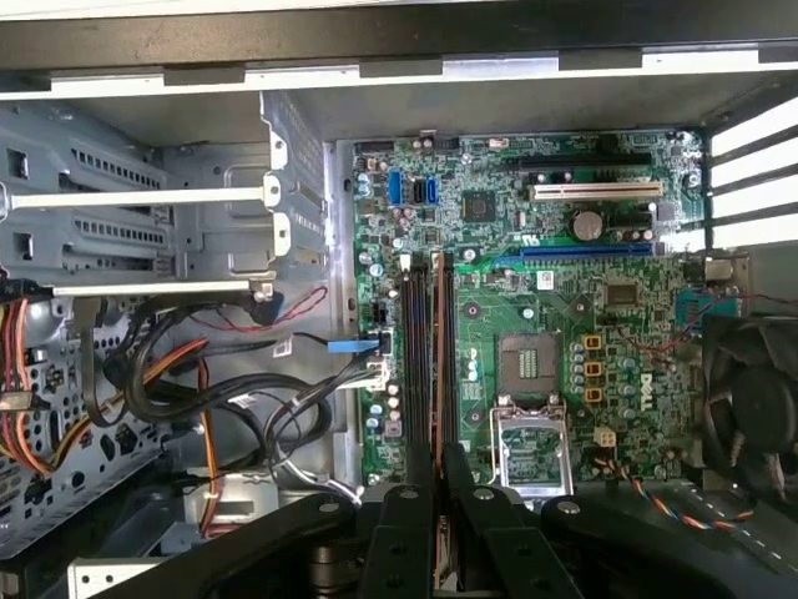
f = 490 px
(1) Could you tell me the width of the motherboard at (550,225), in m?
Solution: 0.228 meters
